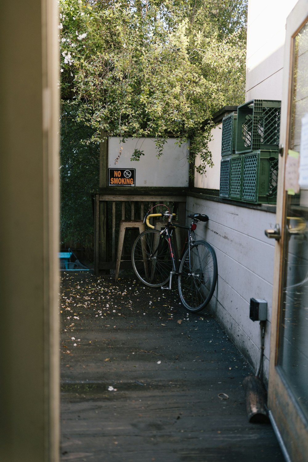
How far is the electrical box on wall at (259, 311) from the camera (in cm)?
263.5
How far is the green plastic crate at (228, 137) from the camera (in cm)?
366.2
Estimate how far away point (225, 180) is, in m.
3.783
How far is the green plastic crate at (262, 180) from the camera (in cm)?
288.5
